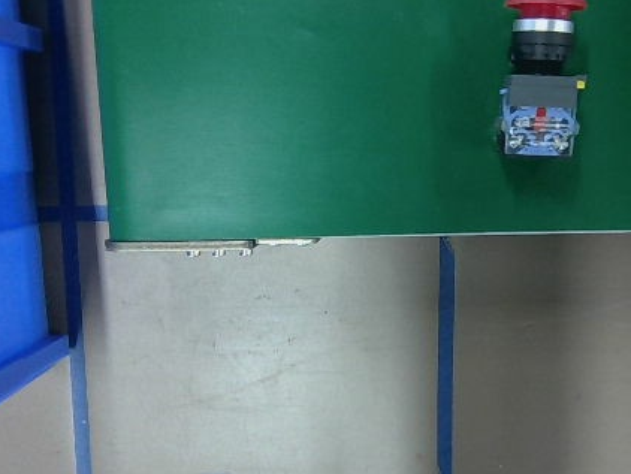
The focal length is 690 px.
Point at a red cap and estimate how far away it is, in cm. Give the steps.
Pixel: (536, 5)
Opposite edges: (506, 3), (586, 6)
Size in pixels = sqrt((586 - 506)^2 + (6 - 3)^2) = 80 px
True size ≈ 4.0 cm
Distance from the camera = focal length * true size / size in pixels = 690 * 4.0 / 80 = 34.5 cm
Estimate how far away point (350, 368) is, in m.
0.452
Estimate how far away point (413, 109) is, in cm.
36.3
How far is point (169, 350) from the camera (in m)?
0.450
